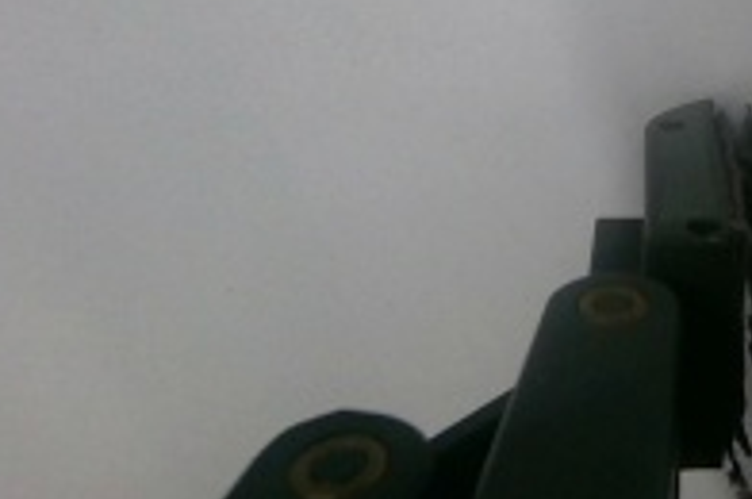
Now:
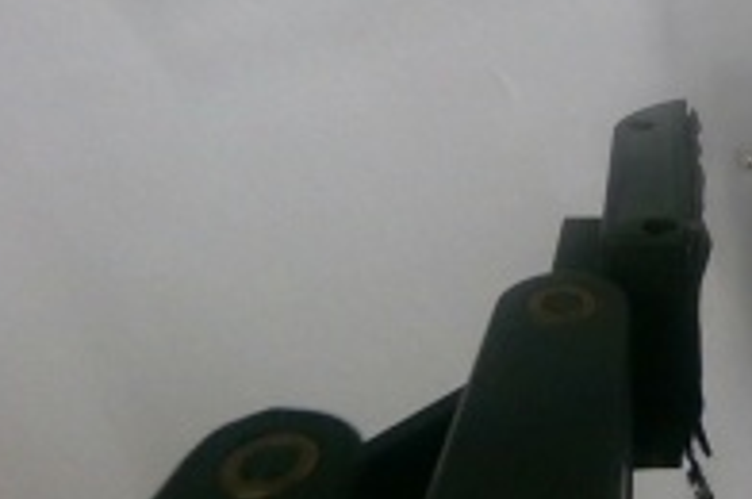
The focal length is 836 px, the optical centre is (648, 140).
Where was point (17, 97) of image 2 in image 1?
out of view
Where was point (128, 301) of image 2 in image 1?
[147, 248]
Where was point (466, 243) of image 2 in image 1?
[568, 138]
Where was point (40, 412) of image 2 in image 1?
[45, 405]
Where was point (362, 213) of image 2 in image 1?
[434, 107]
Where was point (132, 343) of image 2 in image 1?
[154, 304]
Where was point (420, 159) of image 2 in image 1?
[504, 29]
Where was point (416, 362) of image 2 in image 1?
[512, 303]
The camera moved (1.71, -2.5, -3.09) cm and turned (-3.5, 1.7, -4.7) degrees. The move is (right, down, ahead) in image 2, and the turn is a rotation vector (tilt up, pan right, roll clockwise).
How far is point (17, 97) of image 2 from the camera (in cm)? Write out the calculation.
Match in image 1: out of view, so can't triangulate
Estimated depth ≈ 13.0 cm
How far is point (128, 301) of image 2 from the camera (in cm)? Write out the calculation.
Match in image 1: (147, 248)
Lens distortion: small
Corrected for the turn = (147, 248) rotated by (3.5, -1.7, 4.7) degrees = (110, 155)
Disparity in y = 155 - 301 = -146 px
Pixels from centre = 155 - 140 = 15 px
Depth = (focal length * move down - pixels from centre * move ahead) / disparity = (836 * (-2.5) - 15 * (-3.09)) / (-146) = (-2090 - (-46.35)) / (-146) = -2043.65 / (-146) = 14.0 cm
